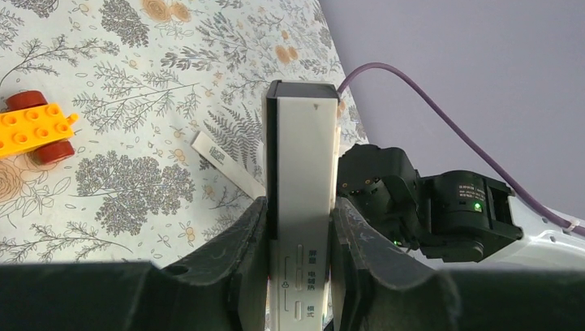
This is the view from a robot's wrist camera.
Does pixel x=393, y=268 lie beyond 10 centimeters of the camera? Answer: no
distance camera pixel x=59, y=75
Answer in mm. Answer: 353 millimeters
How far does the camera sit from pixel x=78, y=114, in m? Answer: 0.358 meters
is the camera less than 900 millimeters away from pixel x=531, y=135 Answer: yes
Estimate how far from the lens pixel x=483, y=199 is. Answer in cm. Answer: 32.0 centimeters
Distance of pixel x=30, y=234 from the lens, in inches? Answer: 11.9 inches
